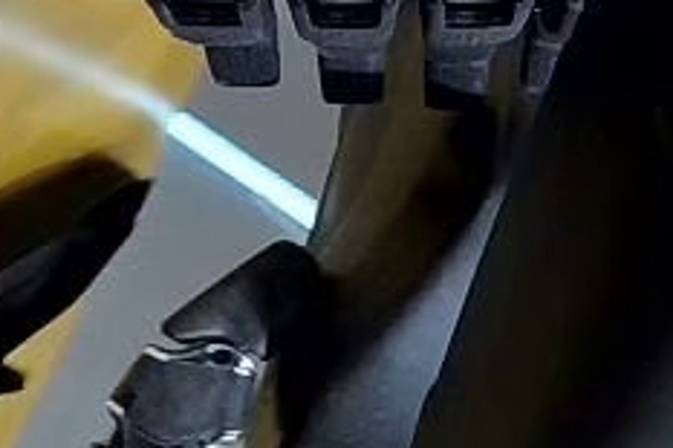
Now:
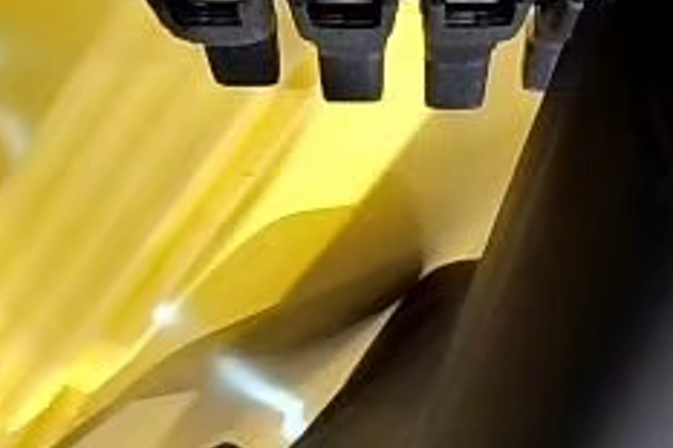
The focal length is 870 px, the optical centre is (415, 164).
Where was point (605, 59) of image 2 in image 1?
on the gripper
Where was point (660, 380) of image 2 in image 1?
on the gripper
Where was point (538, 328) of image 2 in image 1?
on the gripper
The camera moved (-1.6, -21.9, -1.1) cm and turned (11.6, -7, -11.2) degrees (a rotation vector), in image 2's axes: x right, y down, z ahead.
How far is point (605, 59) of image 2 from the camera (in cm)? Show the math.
Same point in image 1: it moves with the camera, so can't triangulate
Depth ≈ 6.5 cm
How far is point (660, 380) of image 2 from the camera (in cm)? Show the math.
Same point in image 1: it moves with the camera, so can't triangulate
Depth ≈ 6.1 cm
